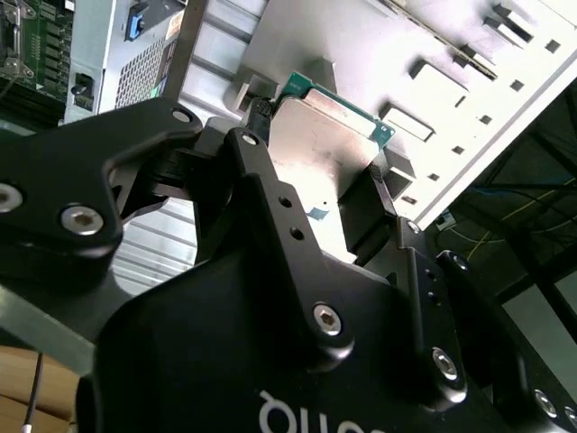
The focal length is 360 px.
Operator: Is the camera more than 0.22 m away from pixel column 152, row 136?
Robot: No
Operator: What depth would a depth sensor at the camera report for pixel column 420, row 174?
Robot: Approximately 0.410 m
Operator: How far away from the viewer does pixel column 546, row 47 sit?
Robot: Approximately 0.319 m
Operator: Tell me how far into the scene pixel column 308, row 337 sits, measured from the camera.
Robot: Approximately 0.063 m
Operator: How far into the scene is pixel column 420, row 203, counting from the camera?
Robot: Approximately 0.436 m
Operator: From the camera, how far is pixel column 322, row 293?
Robot: Approximately 0.072 m
Operator: Tell me the distance between the camera and pixel column 537, row 15.
Robot: Approximately 0.303 m
